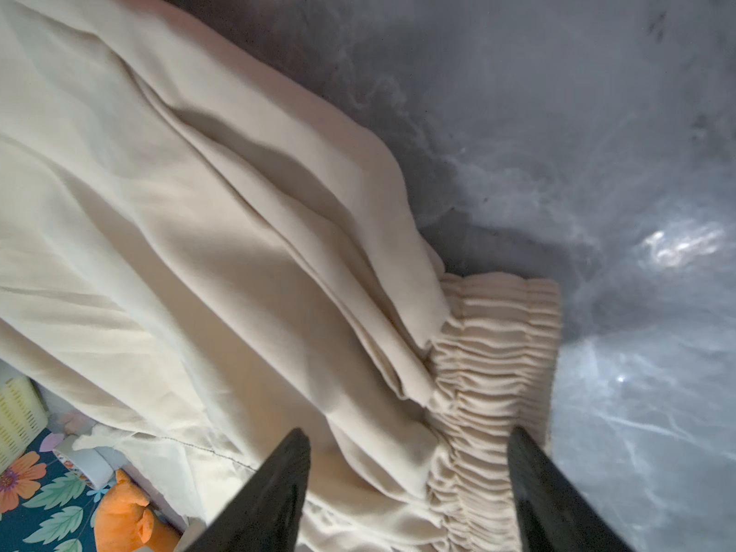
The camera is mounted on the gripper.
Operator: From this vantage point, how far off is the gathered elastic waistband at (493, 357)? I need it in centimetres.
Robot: 8.7 centimetres
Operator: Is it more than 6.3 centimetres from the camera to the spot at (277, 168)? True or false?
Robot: true
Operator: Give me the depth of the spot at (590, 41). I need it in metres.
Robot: 0.060 metres
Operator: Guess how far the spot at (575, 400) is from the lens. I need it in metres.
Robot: 0.103 metres
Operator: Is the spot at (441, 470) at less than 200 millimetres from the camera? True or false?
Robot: true
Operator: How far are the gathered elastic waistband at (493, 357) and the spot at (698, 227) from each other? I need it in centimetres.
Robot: 5.9 centimetres
